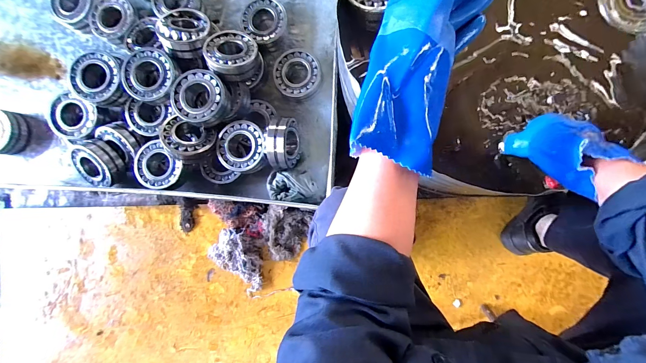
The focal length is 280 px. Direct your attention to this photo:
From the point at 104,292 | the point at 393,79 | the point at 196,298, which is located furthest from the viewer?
the point at 104,292

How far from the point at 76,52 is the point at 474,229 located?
1.105m

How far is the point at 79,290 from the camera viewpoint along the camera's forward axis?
3.183 ft

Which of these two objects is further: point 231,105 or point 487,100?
point 231,105

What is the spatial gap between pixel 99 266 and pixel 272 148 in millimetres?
808

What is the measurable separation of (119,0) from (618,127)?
101.7cm

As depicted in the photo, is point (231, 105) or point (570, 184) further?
point (231, 105)

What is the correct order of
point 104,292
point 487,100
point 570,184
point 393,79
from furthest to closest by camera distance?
point 104,292, point 487,100, point 570,184, point 393,79

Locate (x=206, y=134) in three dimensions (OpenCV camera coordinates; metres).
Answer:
(-0.255, -0.104, 0.609)

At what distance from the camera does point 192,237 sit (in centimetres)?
83.9

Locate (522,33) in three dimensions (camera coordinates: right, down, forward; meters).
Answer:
(0.339, -0.252, 0.472)

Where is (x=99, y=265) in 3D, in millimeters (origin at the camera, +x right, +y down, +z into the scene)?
(-750, 282, 930)

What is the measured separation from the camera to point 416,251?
0.778m

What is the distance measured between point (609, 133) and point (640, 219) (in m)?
0.272

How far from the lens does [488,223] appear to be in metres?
0.781

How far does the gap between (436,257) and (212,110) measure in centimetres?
69.2

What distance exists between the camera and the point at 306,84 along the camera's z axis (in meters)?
0.644

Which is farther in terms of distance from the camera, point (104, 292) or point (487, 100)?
point (104, 292)

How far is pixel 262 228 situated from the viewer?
78.1 centimetres

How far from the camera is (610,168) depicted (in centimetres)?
31.8

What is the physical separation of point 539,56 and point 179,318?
3.634 feet

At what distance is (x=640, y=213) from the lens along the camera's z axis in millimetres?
275

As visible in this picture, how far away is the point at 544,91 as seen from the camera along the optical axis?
0.473 metres
